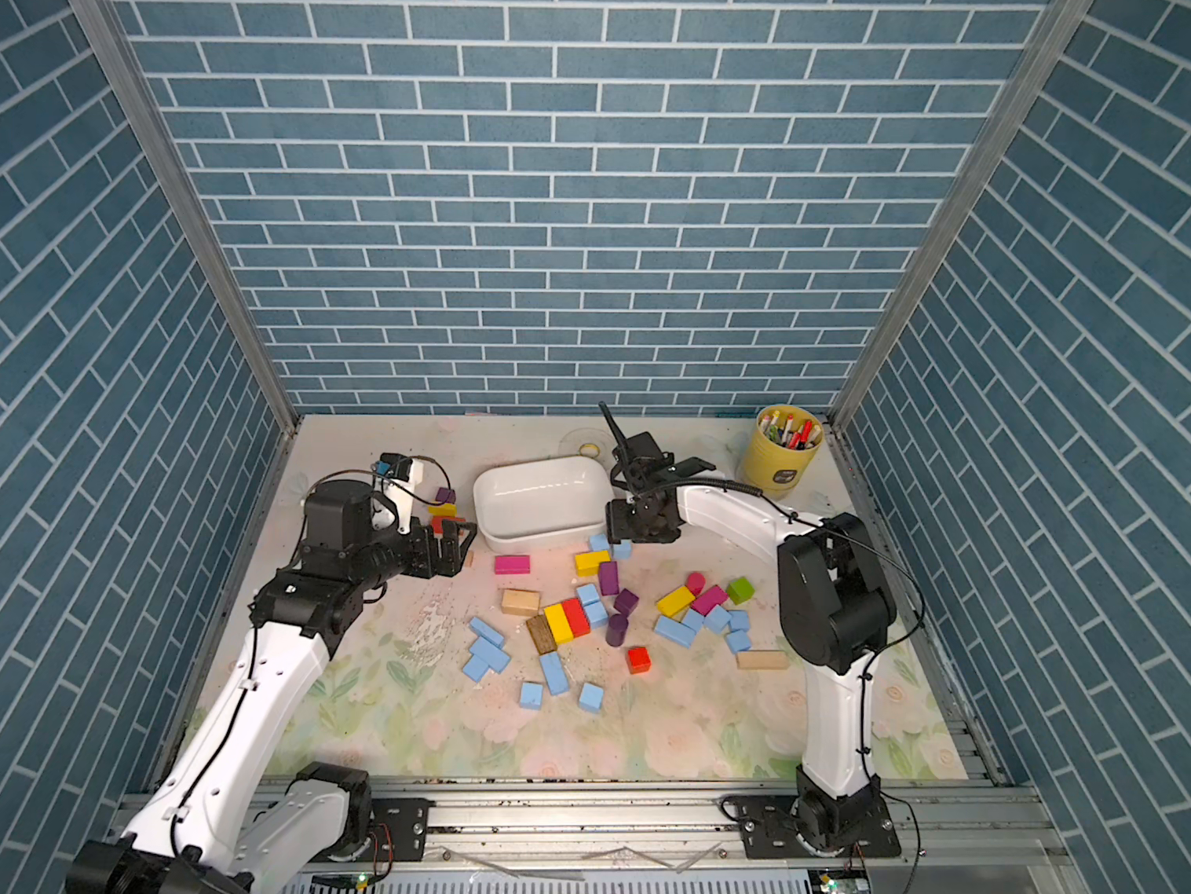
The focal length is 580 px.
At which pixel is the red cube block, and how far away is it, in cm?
(641, 660), 88.3 cm
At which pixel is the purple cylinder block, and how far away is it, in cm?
(615, 633), 91.5 cm
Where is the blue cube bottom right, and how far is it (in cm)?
(593, 697), 83.9 cm
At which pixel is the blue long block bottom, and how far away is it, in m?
(557, 679), 0.875 m
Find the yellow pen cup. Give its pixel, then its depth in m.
(787, 437), 1.068 m
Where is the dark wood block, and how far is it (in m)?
(541, 633), 0.917 m
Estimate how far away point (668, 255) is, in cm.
98.4
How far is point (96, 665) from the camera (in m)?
0.726
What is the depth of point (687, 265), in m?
0.999
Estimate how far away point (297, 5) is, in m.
0.725
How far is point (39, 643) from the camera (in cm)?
64.7
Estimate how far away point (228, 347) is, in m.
1.063
